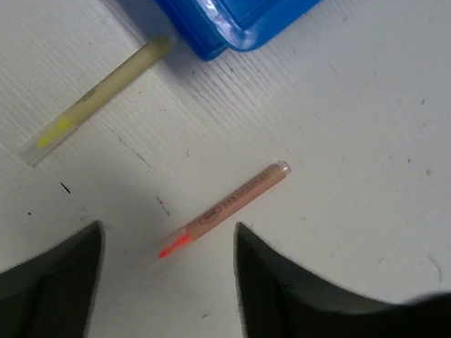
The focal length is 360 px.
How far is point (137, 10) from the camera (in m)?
0.212
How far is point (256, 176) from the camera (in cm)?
24.4
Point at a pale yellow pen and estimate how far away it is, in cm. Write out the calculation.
Position in the image: (157, 48)
Edges: (23, 159), (169, 37)
Span in pixels = sqrt((169 - 23)**2 + (159 - 37)**2) = 190 px
True span ~ 11.8 cm
Depth = focal length * true span / span in pixels = 360 * 11.8 / 190 = 22.4 cm
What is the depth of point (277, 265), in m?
0.101
